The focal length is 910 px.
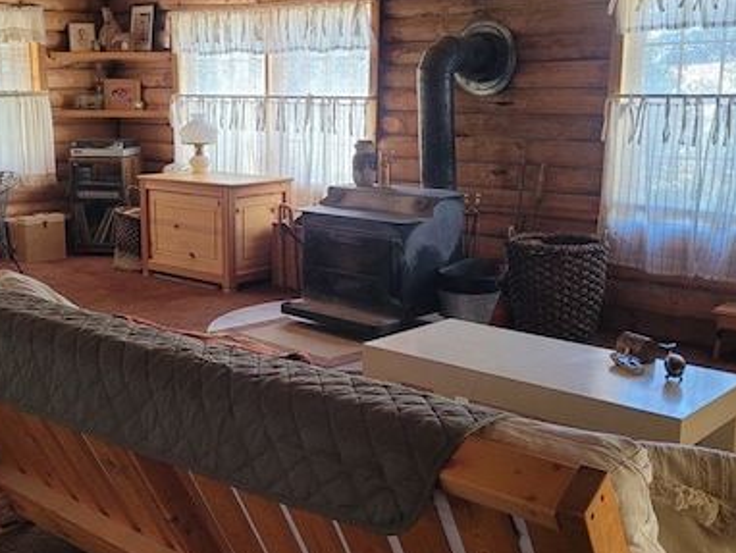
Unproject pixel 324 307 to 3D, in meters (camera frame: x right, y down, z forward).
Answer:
(-0.23, 0.16, 4.80)

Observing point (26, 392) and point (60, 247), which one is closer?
point (26, 392)

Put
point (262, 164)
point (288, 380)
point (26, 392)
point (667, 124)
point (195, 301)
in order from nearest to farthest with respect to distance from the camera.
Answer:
1. point (288, 380)
2. point (26, 392)
3. point (667, 124)
4. point (195, 301)
5. point (262, 164)

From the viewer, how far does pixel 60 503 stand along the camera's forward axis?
2.13 m

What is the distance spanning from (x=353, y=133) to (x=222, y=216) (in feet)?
3.22

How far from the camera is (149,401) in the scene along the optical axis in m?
1.38

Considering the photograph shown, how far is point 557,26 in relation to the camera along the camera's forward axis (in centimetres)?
484

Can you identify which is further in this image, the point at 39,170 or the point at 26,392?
the point at 39,170

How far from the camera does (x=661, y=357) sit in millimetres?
3035

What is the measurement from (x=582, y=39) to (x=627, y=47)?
243mm

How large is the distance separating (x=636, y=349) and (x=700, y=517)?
163cm

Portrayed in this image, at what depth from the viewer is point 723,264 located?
14.7ft

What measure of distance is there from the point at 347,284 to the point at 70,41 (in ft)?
12.0

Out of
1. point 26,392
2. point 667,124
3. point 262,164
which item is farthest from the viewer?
point 262,164

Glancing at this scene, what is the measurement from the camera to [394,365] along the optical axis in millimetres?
3187

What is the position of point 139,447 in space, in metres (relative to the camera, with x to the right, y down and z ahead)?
(-0.35, 0.27, 1.39)

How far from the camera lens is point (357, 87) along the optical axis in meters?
5.78

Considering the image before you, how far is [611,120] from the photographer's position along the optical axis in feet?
15.4

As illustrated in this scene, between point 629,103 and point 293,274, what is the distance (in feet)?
7.46

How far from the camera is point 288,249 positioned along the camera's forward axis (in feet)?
19.0

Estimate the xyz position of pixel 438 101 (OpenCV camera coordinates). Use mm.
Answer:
(359, -907, 4759)

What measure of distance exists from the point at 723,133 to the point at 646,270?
0.76 meters

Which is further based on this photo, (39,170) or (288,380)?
(39,170)
